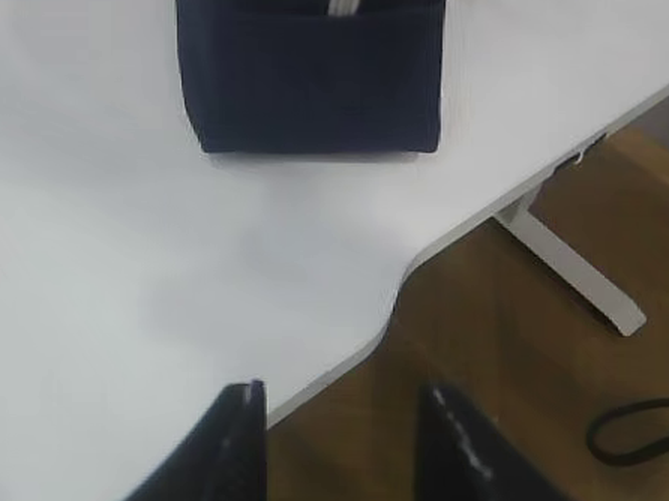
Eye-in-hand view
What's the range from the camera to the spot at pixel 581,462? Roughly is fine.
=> 113 cm
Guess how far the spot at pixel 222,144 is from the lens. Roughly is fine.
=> 40 cm
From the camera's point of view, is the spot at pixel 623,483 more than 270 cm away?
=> No
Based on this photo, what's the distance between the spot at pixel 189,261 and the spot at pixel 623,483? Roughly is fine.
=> 95 cm
